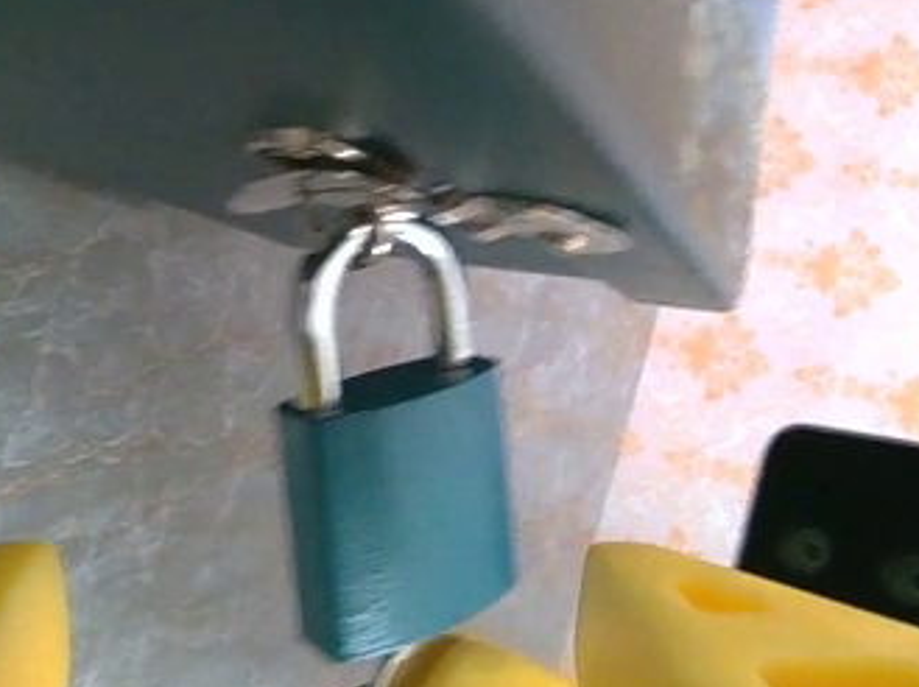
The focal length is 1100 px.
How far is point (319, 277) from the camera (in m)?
0.106
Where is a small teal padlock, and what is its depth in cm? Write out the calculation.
Pixel: (392, 451)
Opposite edges: (369, 222), (415, 642)
Size in the image = sqrt((415 - 369)^2 + (642 - 222)^2) = 423 px
Actual size ≈ 4.0 cm
Distance from the camera = focal length * actual size / size in the image = 1100 * 4.0 / 423 = 10.4 cm
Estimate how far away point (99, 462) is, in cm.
18.2
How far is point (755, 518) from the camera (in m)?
0.190
